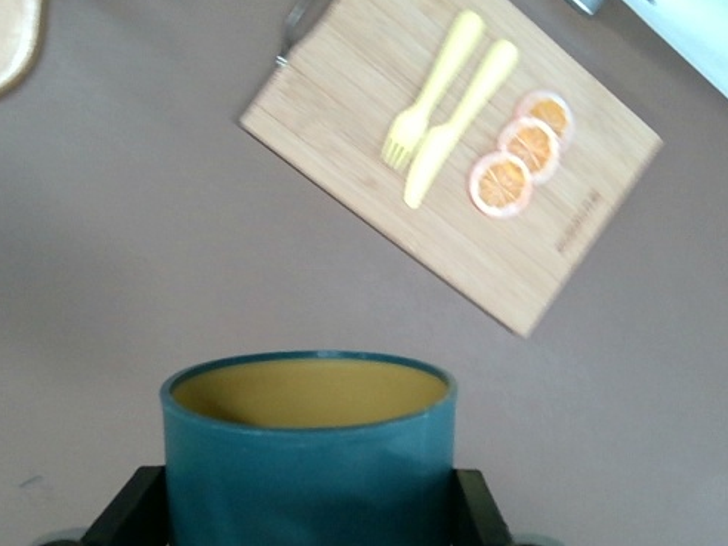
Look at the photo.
Need the closer of pixel (56,175) and pixel (616,534) to the camera. Answer in JSON.
Answer: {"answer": "pixel (56,175)"}
So which is further, pixel (261,176) or the cup near (307,494)? Answer in JSON.
Answer: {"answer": "pixel (261,176)"}
quick q: pixel (712,111) farther from cam than pixel (56,281)? Answer in JSON.
Answer: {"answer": true}
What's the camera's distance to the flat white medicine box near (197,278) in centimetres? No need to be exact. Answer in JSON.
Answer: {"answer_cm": null}
